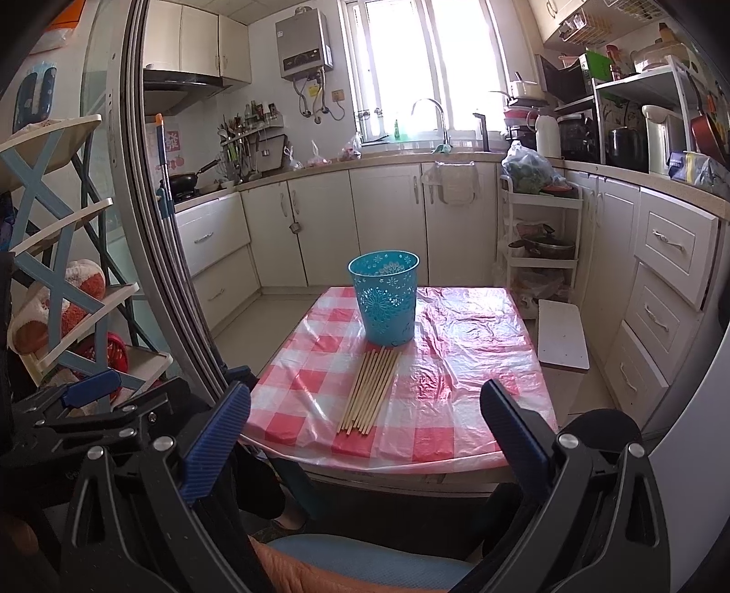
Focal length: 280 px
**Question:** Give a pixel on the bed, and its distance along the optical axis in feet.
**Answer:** This photo doesn't show any bed.

**Question:** What is the distance between the camera and the spot at pixel (207, 179)?
**Answer:** 5.9 feet

**Question:** Along the viewing direction, how far away is the table located at (461, 374)?
**Answer:** 1.5 feet

**Question:** What's the distance between the spot at pixel (343, 114) and the spot at pixel (208, 138)?
**Answer:** 3.6 feet

